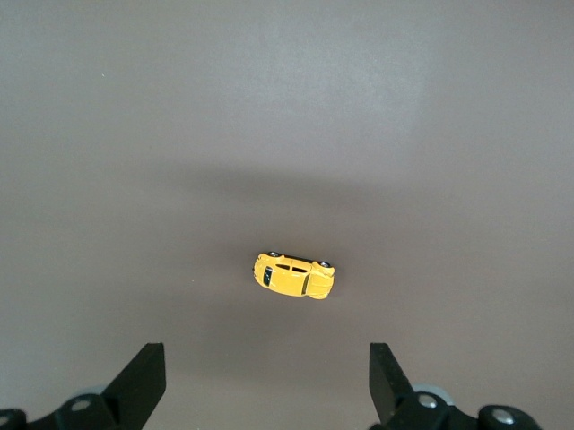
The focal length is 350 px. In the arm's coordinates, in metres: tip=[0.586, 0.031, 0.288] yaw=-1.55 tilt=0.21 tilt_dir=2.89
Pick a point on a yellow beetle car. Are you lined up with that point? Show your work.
Yellow beetle car: pixel (288, 275)
Spot straight below the gripper: (294, 200)
Gap right in the picture: about -0.008 m
Gap up in the picture: about -0.086 m
Picture right, in the arm's axes = (cos(yaw), sin(yaw)) = (cos(-1.55), sin(-1.55)) = (0.021, -1.000)
Picture up, in the arm's axes = (-sin(yaw), cos(yaw)) = (1.000, 0.021)
Move = gap right * picture right + gap up * picture up = -0.008 * (0.021, -1.000) + (-0.086) * (1.000, 0.021) = (-0.086, 0.006) m
Target = tip + move = (0.586, 0.031) + (-0.086, 0.006) = (0.500, 0.037) m
Length of the move = sqrt((-0.086)^2 + 0.006^2) = 0.086 m
Lined up (within 0.02 m)? 0.086 >= 0.02, so no
